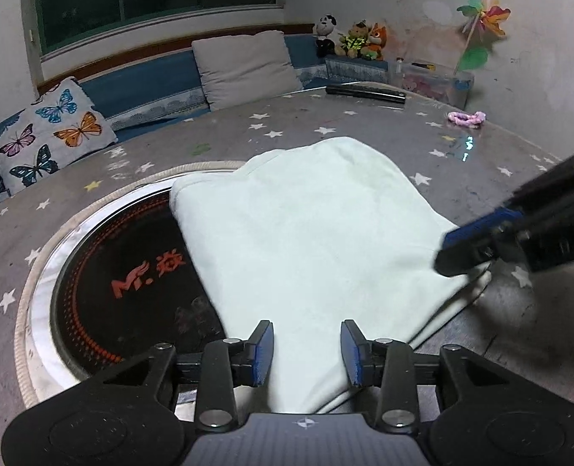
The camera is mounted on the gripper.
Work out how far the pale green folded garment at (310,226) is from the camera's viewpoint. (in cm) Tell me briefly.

The pale green folded garment at (310,226) has a depth from the camera of 21.1 cm.

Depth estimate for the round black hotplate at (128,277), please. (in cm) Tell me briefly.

The z-distance from the camera to the round black hotplate at (128,277) is 22.3 cm.

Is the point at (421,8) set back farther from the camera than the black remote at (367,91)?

Yes

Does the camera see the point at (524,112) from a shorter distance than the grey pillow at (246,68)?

Yes

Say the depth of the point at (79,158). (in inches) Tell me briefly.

The z-distance from the camera to the point at (79,158) is 46.0 in.

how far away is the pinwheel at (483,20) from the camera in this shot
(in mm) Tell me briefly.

From where the picture was taken, the pinwheel at (483,20) is about 995 mm away.

